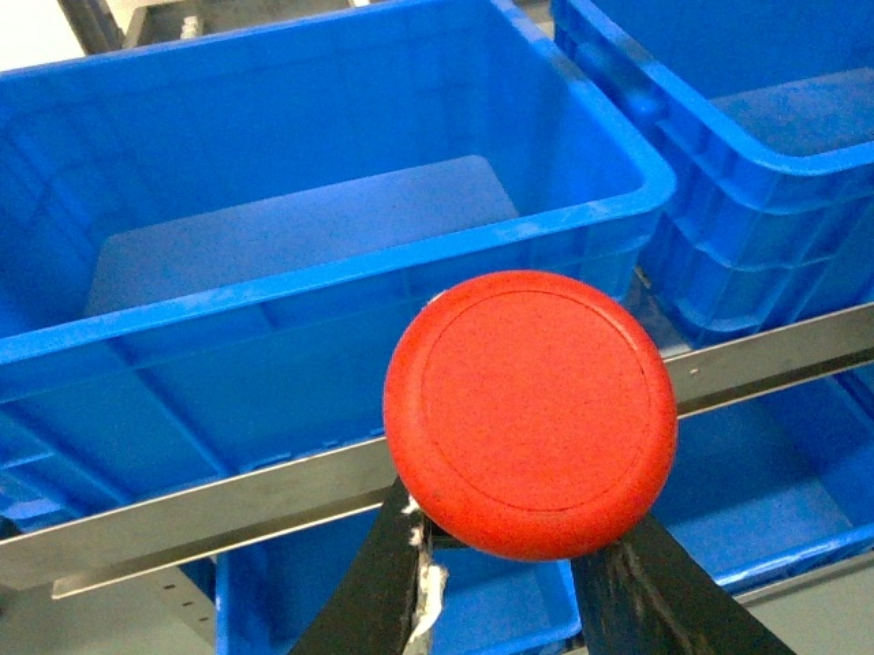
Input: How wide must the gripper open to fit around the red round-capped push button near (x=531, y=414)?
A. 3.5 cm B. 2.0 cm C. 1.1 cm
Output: A.
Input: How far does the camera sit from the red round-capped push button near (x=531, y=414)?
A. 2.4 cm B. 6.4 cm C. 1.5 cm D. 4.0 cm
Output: B.
